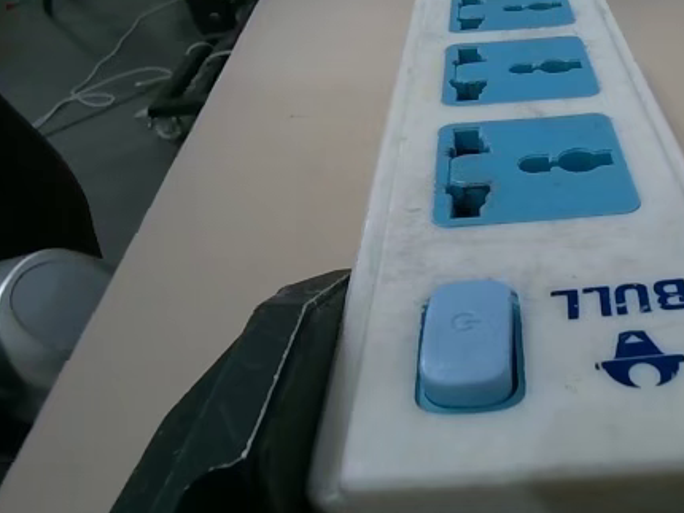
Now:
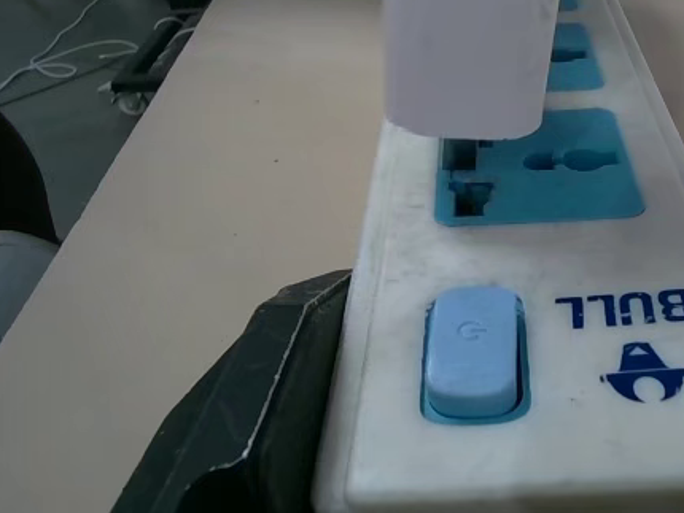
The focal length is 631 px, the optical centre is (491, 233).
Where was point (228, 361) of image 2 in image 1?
on the gripper
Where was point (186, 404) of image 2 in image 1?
on the gripper
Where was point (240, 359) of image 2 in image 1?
on the gripper
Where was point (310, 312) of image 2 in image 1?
on the gripper
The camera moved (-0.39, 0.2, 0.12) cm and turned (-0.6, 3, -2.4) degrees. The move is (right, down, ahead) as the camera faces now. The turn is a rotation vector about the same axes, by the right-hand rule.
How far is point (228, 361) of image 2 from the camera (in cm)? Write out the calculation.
In image 1: it moves with the camera, so can't triangulate
Depth by eye ≈ 6.5 cm
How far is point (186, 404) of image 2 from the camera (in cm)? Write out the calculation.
In image 1: it moves with the camera, so can't triangulate
Depth by eye ≈ 6.2 cm
